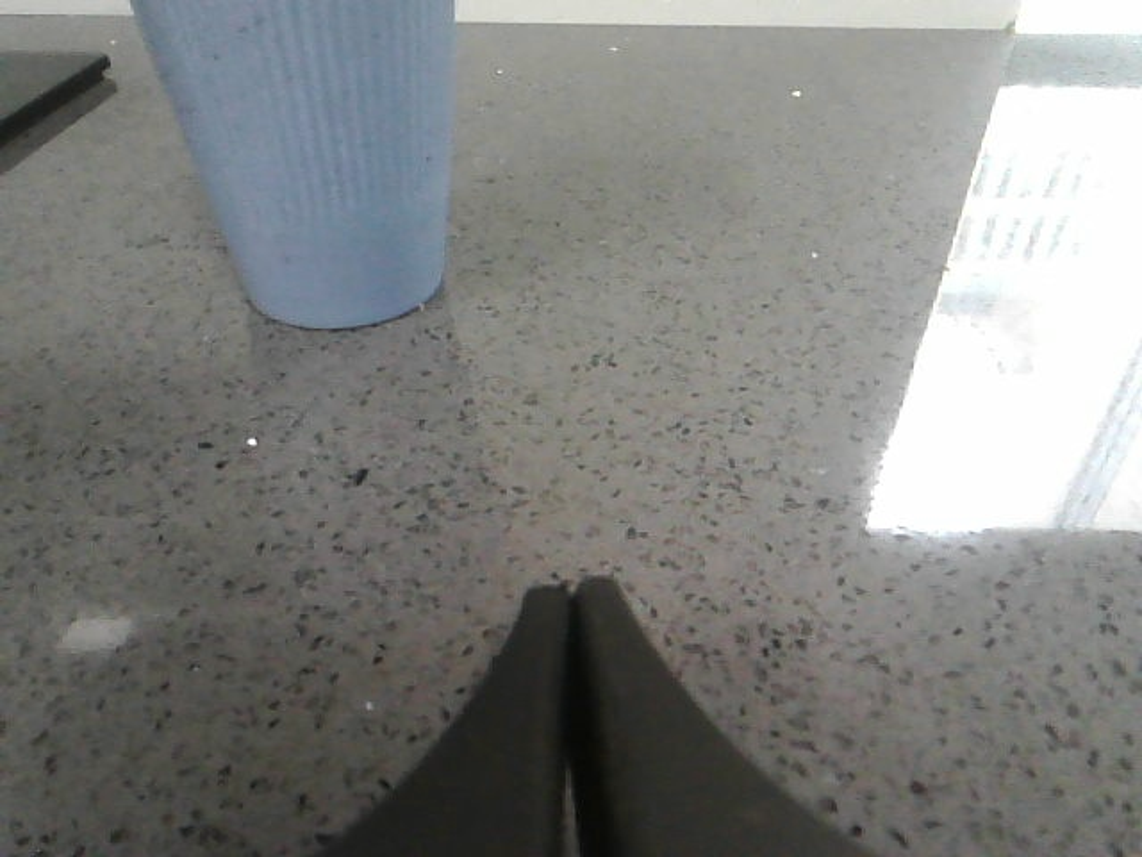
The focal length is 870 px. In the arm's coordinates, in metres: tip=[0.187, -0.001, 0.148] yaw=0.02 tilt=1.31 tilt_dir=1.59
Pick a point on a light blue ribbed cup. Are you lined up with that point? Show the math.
Light blue ribbed cup: at (314, 106)
Spot straight below the gripper: (589, 786)
Error right in the image ≈ -0.055 m
Error up in the image ≈ 0.122 m
Image right, in the arm's axes = (cos(yaw), sin(yaw)) = (cos(0.02), sin(0.02)) = (1.000, 0.020)
Image up, in the arm's axes = (-sin(yaw), cos(yaw)) = (-0.020, 1.000)
Move = error right * image right + error up * image up = -0.055 * (1.000, 0.020) + 0.122 * (-0.020, 1.000) = (-0.057, 0.121) m
New position = tip + move = (0.187, -0.001) + (-0.057, 0.121) = (0.130, 0.120) m
Distance to move = sqrt((-0.057)^2 + 0.121^2) = 0.134 m
Lined up (within 0.02 m)? 0.134 >= 0.02, so no
